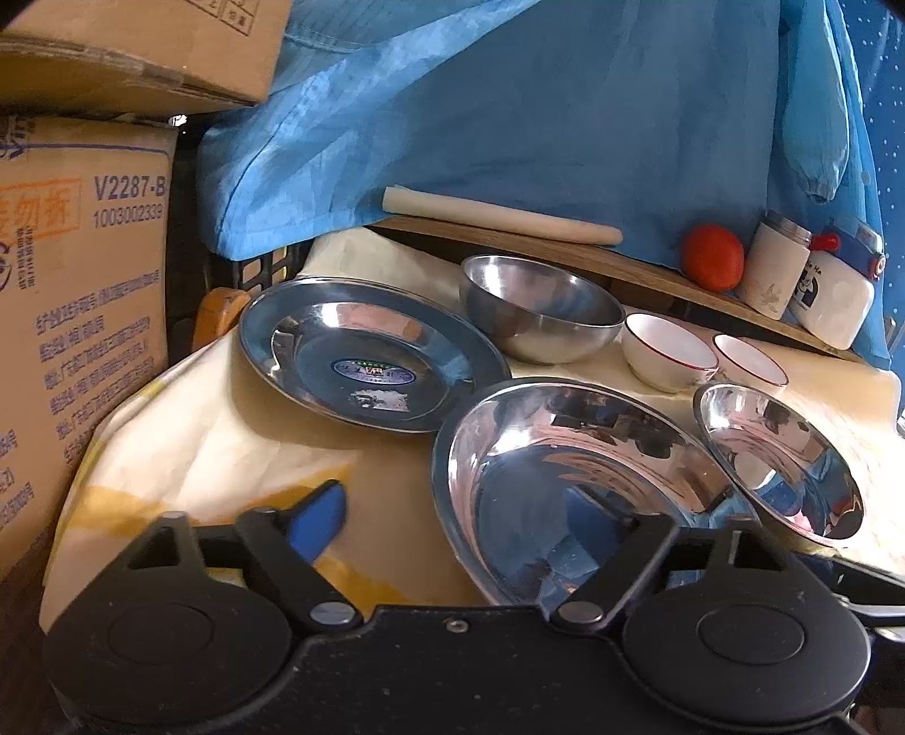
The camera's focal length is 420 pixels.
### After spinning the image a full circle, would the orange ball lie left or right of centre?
Right.

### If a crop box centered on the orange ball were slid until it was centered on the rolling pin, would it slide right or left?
Left.

